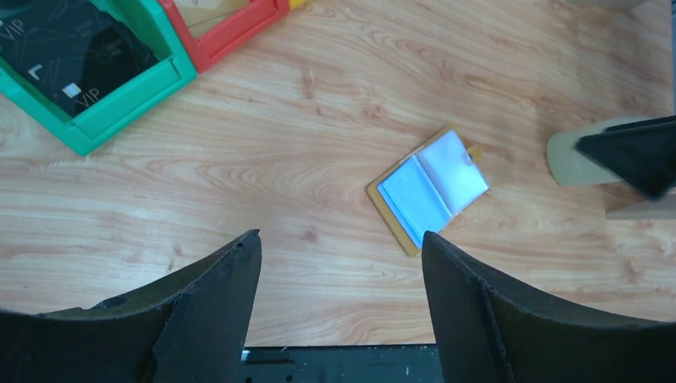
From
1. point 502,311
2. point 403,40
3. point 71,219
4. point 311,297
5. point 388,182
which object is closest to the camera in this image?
point 502,311

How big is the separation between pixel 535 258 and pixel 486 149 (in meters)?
0.18

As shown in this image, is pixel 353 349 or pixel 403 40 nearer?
pixel 353 349

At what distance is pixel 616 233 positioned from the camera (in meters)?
0.60

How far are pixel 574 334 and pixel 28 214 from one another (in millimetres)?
376

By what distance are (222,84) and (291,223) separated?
161 millimetres

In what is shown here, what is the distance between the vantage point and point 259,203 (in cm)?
35.8

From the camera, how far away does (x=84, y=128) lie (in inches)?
10.59

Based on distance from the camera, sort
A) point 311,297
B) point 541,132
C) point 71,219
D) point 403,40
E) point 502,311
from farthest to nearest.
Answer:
point 541,132, point 403,40, point 311,297, point 71,219, point 502,311

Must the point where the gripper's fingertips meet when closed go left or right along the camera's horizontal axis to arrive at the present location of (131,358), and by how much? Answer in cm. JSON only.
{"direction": "left", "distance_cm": 3.5}

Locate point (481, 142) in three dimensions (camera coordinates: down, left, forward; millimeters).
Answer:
(-75, -194, 488)

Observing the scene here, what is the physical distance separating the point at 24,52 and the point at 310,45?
0.26 m

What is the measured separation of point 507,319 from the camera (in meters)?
0.07

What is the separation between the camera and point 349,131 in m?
0.41

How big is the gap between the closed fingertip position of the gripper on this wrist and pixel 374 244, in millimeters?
263

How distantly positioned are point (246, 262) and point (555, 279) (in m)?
0.55

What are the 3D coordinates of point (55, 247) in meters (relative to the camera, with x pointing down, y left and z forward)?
(0.045, 0.244, 0.287)

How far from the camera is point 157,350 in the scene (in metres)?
0.07

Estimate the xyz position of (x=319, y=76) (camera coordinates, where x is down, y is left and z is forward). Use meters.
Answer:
(-0.136, 0.029, 0.398)

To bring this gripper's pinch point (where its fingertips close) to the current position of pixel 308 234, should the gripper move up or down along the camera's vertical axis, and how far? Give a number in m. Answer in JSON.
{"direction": "down", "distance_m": 0.026}

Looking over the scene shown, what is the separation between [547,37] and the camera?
56.8 cm

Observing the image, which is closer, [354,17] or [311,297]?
[311,297]

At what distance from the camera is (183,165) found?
0.33 meters

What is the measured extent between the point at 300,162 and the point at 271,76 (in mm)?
98

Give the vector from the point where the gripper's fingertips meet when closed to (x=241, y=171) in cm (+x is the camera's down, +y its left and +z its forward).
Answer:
(-4.1, 10.4, 20.5)

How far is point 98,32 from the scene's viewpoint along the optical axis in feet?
1.01

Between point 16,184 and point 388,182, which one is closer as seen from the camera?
point 16,184
